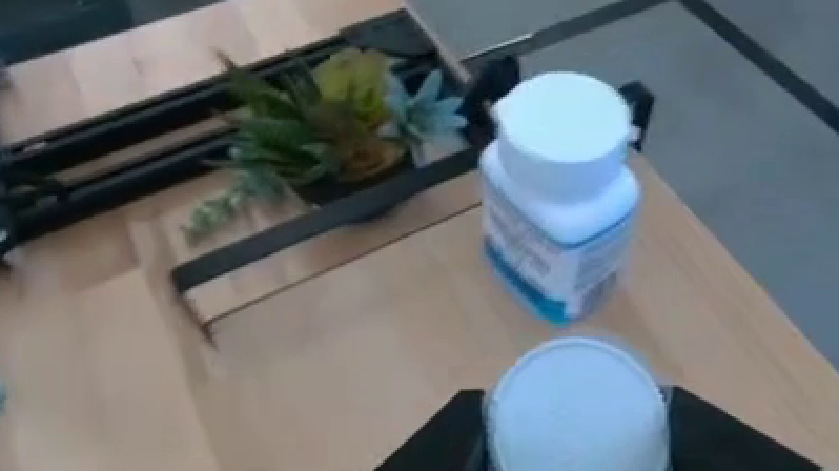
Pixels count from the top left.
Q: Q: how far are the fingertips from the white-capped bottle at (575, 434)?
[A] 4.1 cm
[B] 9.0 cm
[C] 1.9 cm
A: [C]
